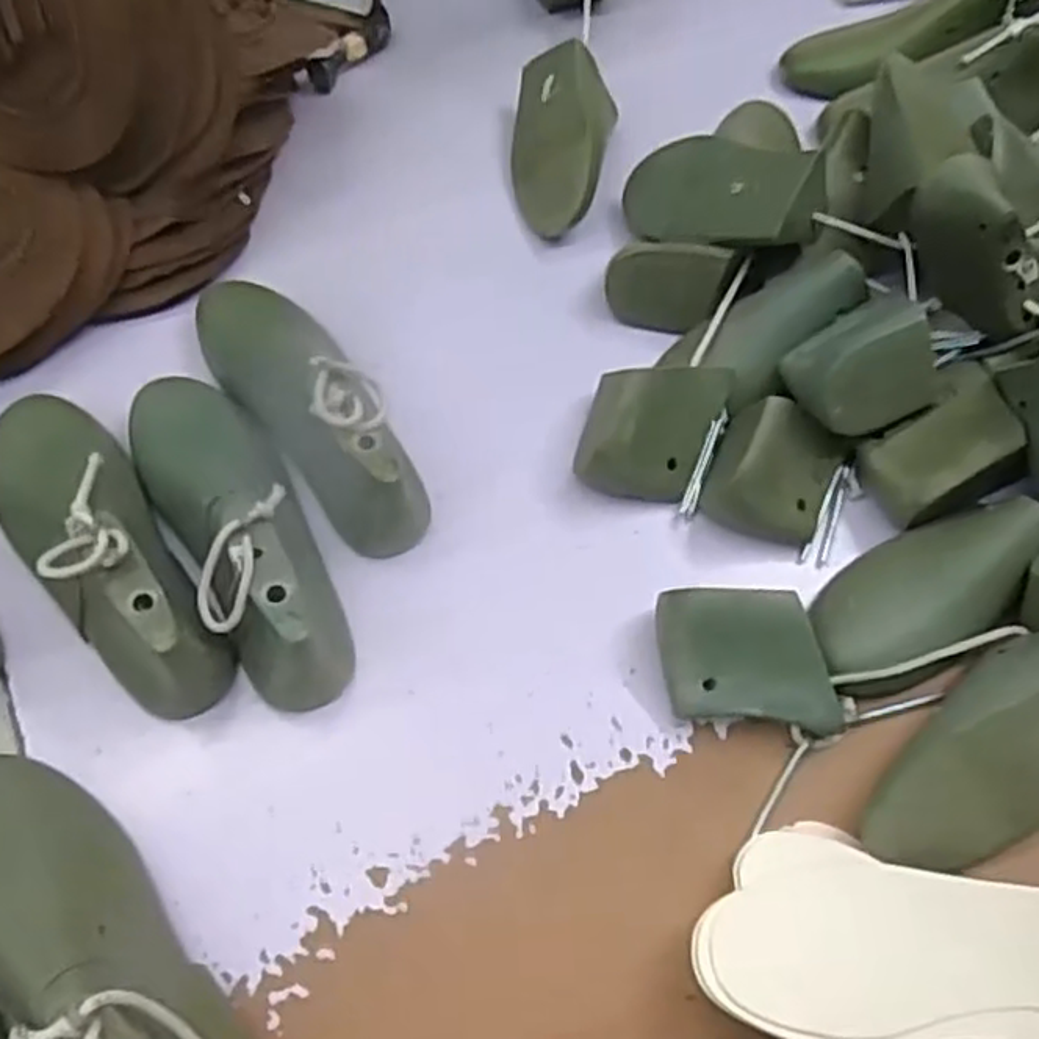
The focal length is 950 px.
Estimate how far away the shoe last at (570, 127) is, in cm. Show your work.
Edges: (577, 39), (547, 240)
Physical size ≈ 16.9 cm
Size in the image = sqrt((577 - 547)^2 + (240 - 39)^2) = 203 px
Depth = focal length * physical size / size in the image = 950 * 16.9 / 203 = 79.1 cm
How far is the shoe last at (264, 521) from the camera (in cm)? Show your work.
Edges: (166, 377), (316, 710)
Physical size ≈ 22.6 cm
Size in the image = sqrt((316 - 166)^2 + (710 - 377)^2) = 365 px
Depth = focal length * physical size / size in the image = 950 * 22.6 / 365 = 58.8 cm
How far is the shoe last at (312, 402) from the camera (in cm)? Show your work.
Edges: (212, 285), (419, 542)
Physical size ≈ 21.9 cm
Size in the image = sqrt((419 - 212)^2 + (542 - 285)^2) = 330 px
Depth = focal length * physical size / size in the image = 950 * 21.9 / 330 = 63.0 cm
